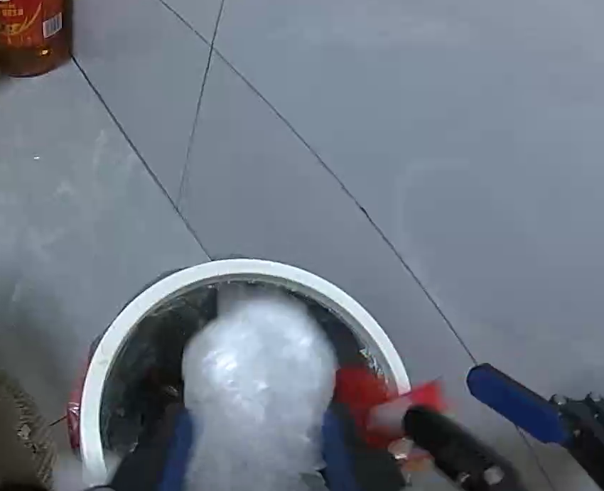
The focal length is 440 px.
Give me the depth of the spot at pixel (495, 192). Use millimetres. About 262 millimetres from the camera.
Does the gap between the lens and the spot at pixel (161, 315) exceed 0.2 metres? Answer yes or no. Yes.
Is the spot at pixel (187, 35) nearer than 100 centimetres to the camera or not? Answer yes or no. Yes.
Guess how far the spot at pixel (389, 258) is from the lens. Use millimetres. I'd estimate 367 millimetres.
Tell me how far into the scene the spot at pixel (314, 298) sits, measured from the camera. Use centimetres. I'd estimate 35.9 centimetres.
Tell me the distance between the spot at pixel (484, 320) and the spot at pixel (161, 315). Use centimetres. Somewhere around 24.6 centimetres.
